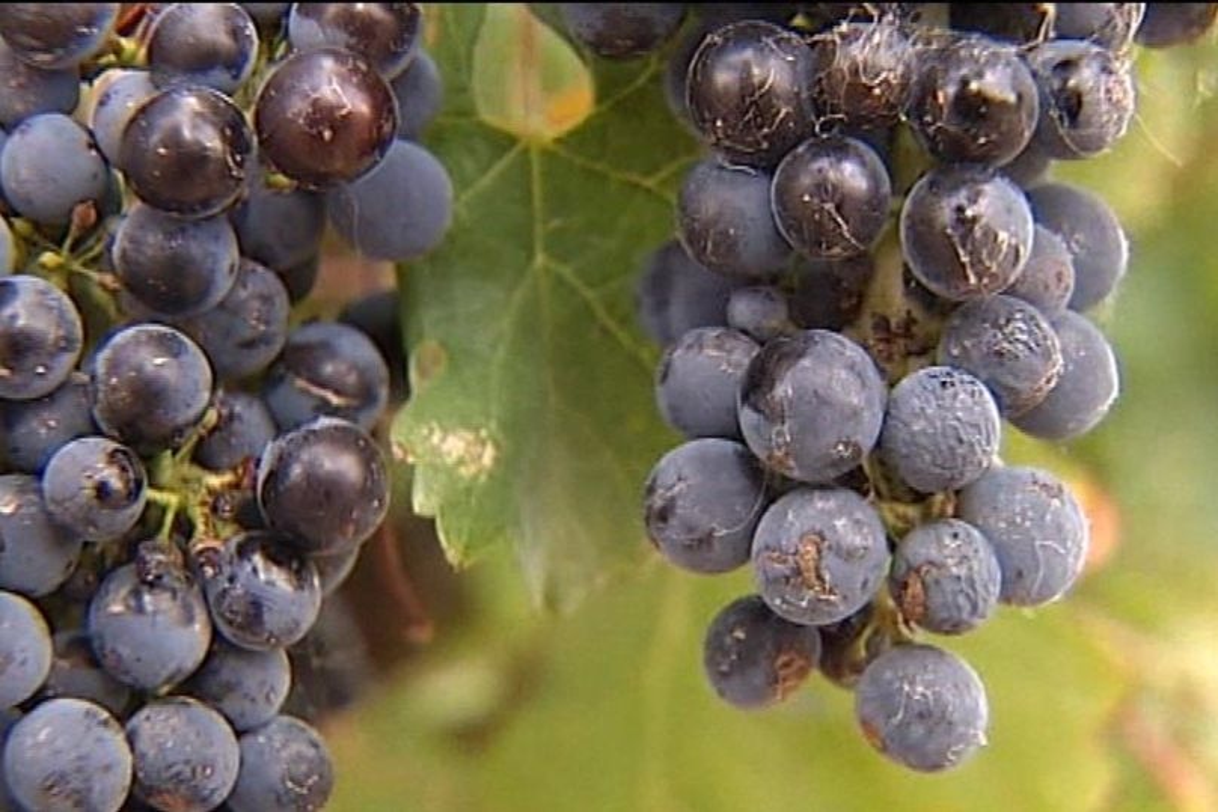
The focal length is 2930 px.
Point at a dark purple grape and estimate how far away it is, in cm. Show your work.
Pixel: (752, 91)
Opposite edges: (748, 20), (755, 164)
Size in the image = √((755 − 748)² + (164 − 20)²) = 144 px
Real size ≈ 1.4 cm
Distance from the camera = focal length × real size / size in the image = 2930 × 1.4 / 144 = 28.5 cm
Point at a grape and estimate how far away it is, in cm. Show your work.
Pixel: (811, 406)
Opposite edges: (793, 478), (829, 332)
Size in the image = √((829 − 793)² + (478 − 332)²) = 150 px
Real size ≈ 1.4 cm
Distance from the camera = focal length × real size / size in the image = 2930 × 1.4 / 150 = 27.3 cm
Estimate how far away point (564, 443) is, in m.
0.346
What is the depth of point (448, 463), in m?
0.335
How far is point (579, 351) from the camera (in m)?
0.349
